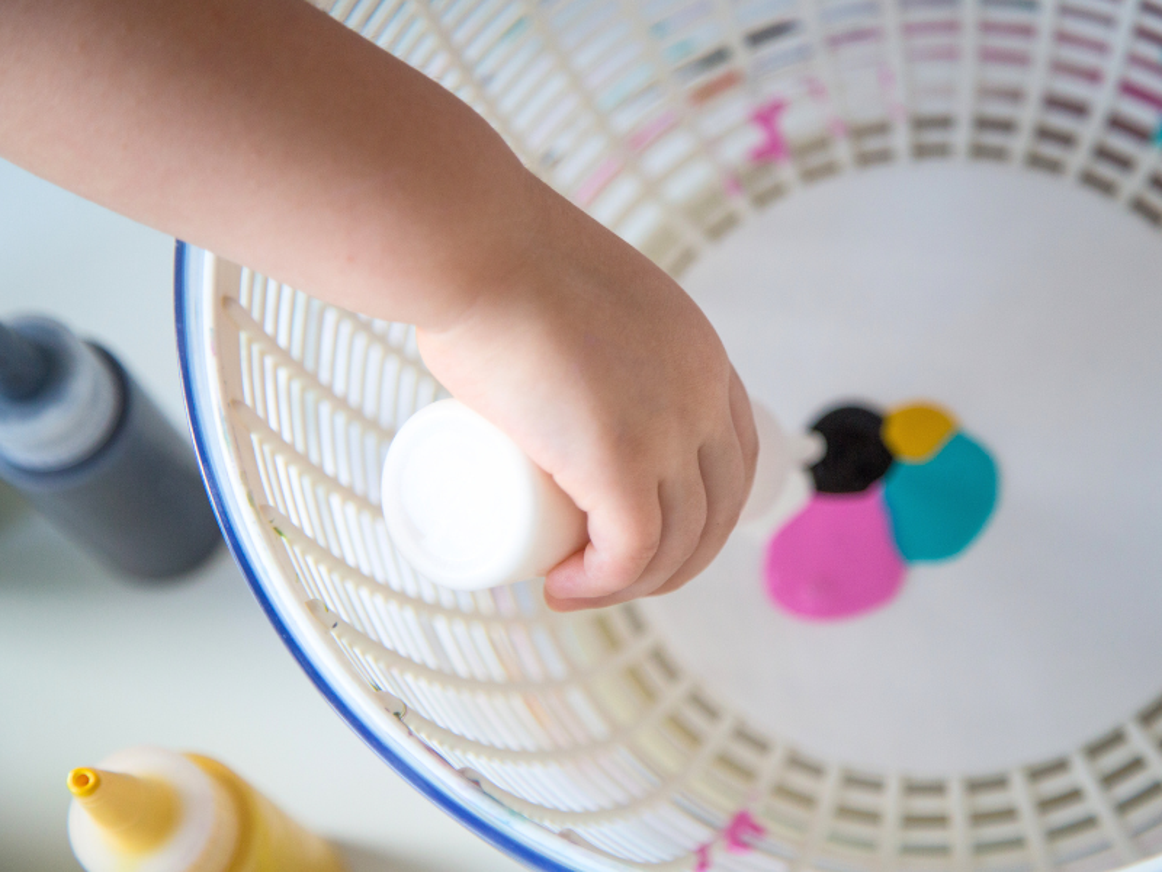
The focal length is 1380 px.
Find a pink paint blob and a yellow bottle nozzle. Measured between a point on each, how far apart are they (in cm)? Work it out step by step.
Pink paint blob: pixel (835, 557), depth ≈ 47.6 cm
Yellow bottle nozzle: pixel (127, 807), depth ≈ 35.0 cm
Gap in the image plane ≈ 21.0 cm
Depth gap = 47.6 - 35.0 = 12.6 cm
Total distance = √(gap in the image plane² + depth gap²) = √(21.0² + 12.6²) = 24.5 cm
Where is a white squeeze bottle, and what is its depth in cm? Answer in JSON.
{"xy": [512, 496], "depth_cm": 33.5}
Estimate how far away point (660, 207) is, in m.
0.501
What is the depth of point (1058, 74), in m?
0.490
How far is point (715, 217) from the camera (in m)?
0.513
